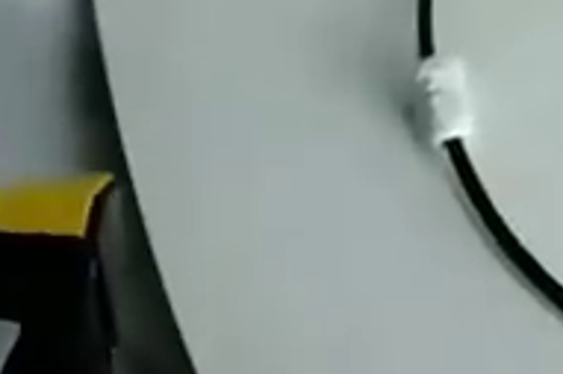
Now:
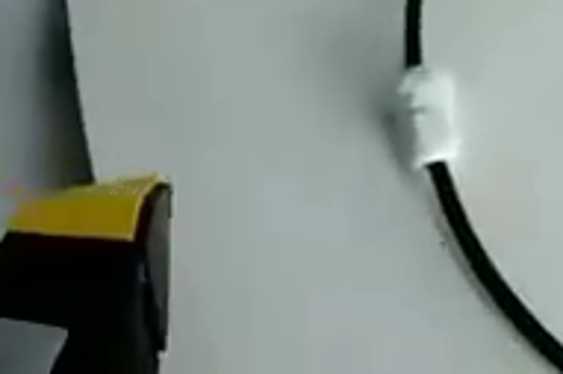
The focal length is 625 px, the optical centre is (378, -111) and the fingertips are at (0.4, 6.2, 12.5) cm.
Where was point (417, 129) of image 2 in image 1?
[434, 109]
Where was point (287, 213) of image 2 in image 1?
[316, 195]
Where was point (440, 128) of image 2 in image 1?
[454, 107]
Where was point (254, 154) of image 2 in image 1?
[282, 144]
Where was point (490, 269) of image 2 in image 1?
[510, 235]
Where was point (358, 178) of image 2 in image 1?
[379, 160]
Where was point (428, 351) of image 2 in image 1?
[458, 315]
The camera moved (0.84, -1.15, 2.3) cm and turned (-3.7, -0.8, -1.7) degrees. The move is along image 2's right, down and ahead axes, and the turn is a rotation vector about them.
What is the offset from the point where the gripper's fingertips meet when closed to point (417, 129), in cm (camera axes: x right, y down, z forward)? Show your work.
In image 1: (434, 109)
Lens distortion: large, but it mostly cancels out here
With the camera's turn undone = (434, 109) rotated by (3.7, 0.8, 1.7) degrees = (436, 66)
Shift in y = 66 - 129 = -63 px
Pixels from centre = 66 - (-111) = 177 px
Depth = (focal length * move down - pixels from centre * move ahead) / shift = (625 * (-1.15) - 177 * 2.3) / (-63) = (-718.75 - 407.1) / (-63) = -1125.85 / (-63) = 17.9 cm
Right of the camera ≈ 1.2 cm
Down from the camera ≈ 7.3 cm
From the fingertips = (right, down, depth) - fingertips = (1.2, 7.3, 17.9) - (0.4, 6.2, 12.5) = (0.8, 1.1, 5.4) cm
Would the fingertips close on that exact spot? no
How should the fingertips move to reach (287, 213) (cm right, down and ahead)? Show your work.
In image 1: (316, 195)
Lens distortion: large, but it mostly cancels out here
With the camera's turn undone = (316, 195) rotated by (3.7, 0.8, 1.7) degrees = (318, 144)
Shift in y = 144 - 213 = -69 px
Pixels from centre = 144 - (-111) = 255 px
Depth = (focal length * move down - pixels from centre * move ahead) / shift = (625 * (-1.15) - 255 * 2.3) / (-69) = (-718.75 - 586.5) / (-69) = -1305.25 / (-69) = 18.9 cm
Right of the camera ≈ -3.1 cm
Down from the camera ≈ 11.0 cm
From the fingertips = (right, down, depth) - fingertips = (-3.1, 11.0, 18.9) - (0.4, 6.2, 12.5) = (-3.5, 4.8, 6.4) cm
Would the fingertips close on that exact spot? no
